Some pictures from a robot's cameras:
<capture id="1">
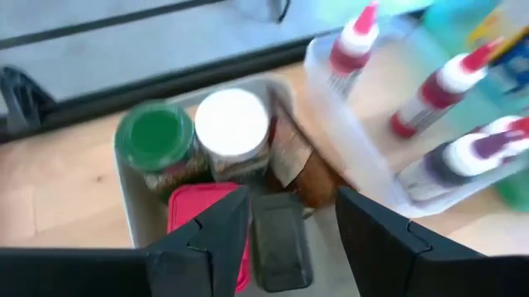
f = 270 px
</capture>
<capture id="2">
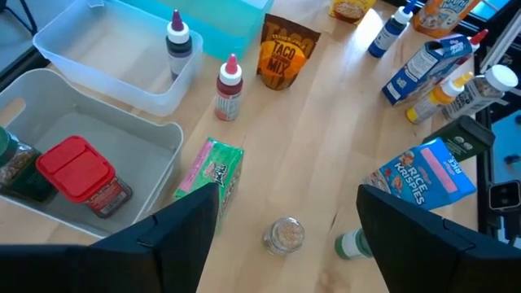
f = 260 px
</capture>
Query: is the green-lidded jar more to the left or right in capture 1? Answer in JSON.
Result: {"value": "left"}
